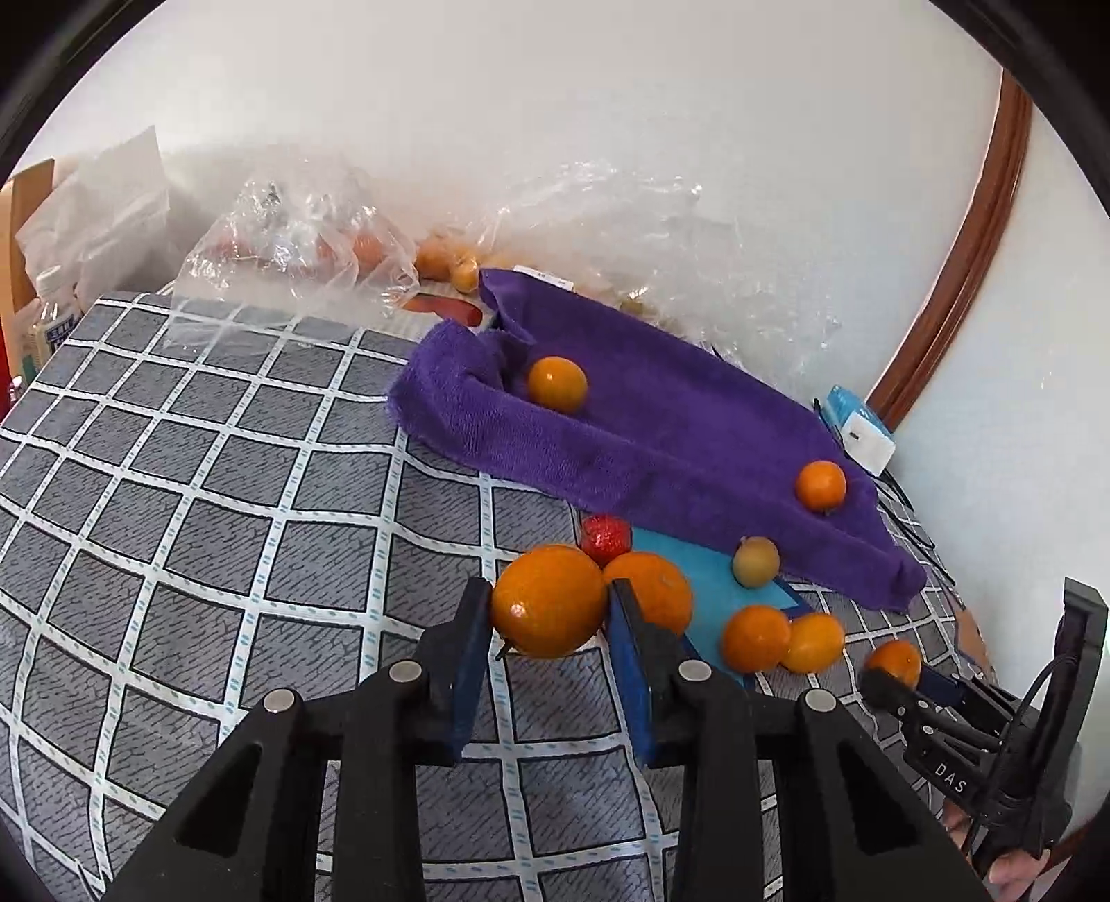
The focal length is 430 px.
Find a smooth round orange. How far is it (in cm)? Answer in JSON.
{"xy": [547, 600], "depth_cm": 10.3}
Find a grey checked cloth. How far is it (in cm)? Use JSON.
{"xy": [207, 521], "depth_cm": 12.1}
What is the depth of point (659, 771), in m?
0.12
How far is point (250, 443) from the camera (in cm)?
15.3
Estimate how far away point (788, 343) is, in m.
0.44
